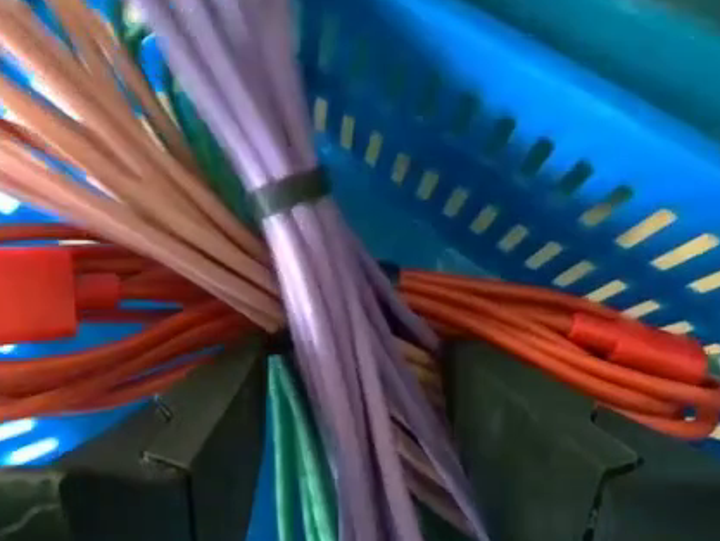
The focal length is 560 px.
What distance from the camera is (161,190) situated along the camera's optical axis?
89 millimetres

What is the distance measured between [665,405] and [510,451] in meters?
0.04

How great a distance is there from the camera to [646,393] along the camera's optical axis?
0.11m

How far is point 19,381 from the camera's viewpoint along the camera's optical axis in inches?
3.40

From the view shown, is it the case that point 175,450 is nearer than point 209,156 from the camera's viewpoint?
Yes

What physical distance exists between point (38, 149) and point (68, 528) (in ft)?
0.24

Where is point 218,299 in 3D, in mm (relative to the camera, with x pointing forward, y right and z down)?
(105, -27, 6)

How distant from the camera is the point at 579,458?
0.214 ft

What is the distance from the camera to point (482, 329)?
0.11 metres

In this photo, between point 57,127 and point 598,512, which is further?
point 57,127

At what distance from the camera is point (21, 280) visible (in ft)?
0.28

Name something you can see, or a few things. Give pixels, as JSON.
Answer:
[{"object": "red USB cable", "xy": [14, 296]}, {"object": "black tie", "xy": [292, 187]}]

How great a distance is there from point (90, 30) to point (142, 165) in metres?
0.02

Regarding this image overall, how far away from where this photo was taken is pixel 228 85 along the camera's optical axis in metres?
0.09

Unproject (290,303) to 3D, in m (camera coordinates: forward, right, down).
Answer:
(0.090, -0.011, 0.005)

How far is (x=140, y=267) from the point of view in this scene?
10.0cm

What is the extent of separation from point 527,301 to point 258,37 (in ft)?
0.23
